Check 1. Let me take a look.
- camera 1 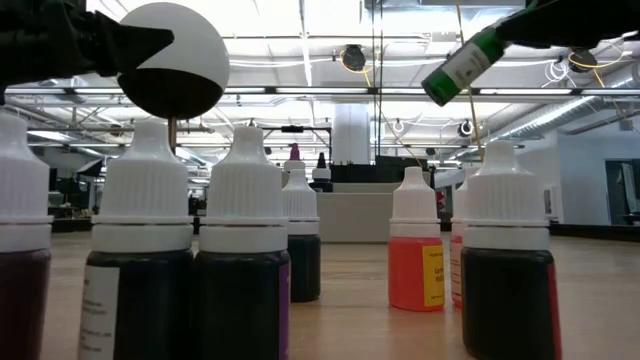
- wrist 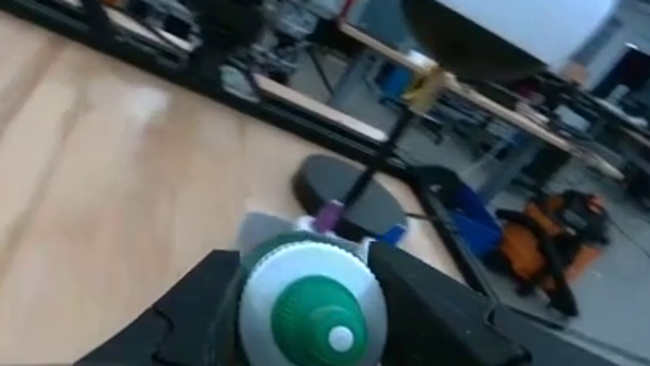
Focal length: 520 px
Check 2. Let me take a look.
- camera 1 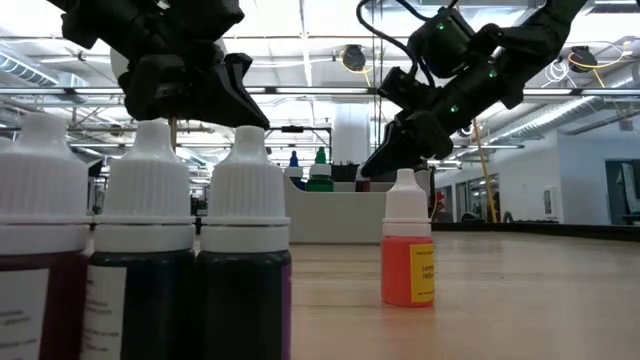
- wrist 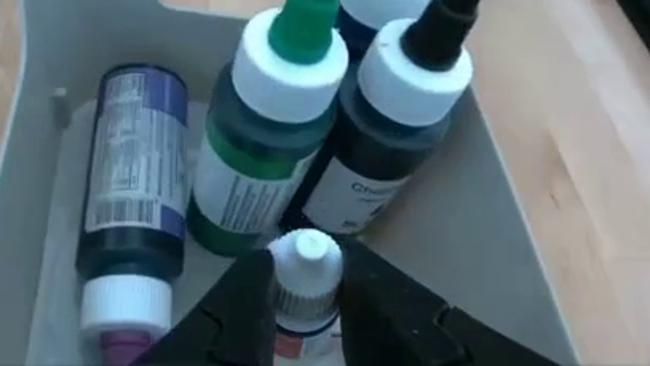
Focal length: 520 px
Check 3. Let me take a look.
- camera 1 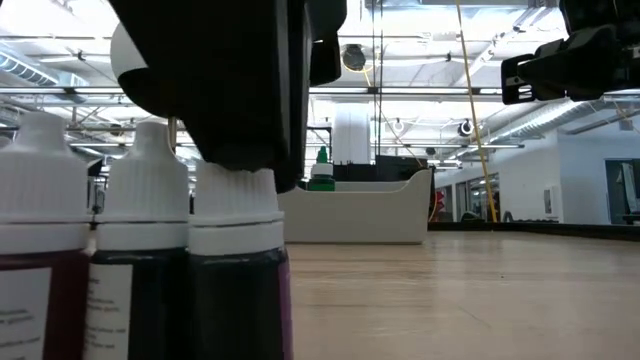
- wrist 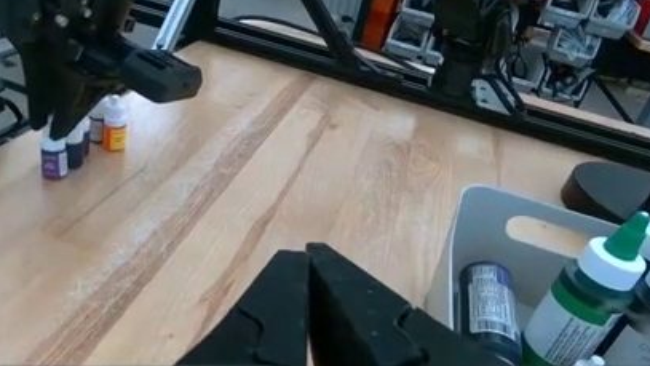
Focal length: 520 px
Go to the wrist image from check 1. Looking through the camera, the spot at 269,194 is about 22.5 in away.
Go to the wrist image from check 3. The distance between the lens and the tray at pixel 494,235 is 14.4 in.
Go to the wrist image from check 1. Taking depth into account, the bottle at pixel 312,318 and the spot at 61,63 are 22.7 in apart.
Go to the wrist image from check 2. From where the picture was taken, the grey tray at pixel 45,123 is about 6.6 in away.
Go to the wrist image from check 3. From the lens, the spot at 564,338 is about 12.0 in away.
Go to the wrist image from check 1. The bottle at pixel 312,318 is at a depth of 3.2 in.
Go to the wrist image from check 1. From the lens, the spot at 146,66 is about 25.6 in away.
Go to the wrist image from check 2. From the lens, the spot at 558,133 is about 11.8 in away.
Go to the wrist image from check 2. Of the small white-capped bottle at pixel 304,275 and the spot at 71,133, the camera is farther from the spot at 71,133.
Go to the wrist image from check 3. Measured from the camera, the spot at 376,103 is 26.4 in away.
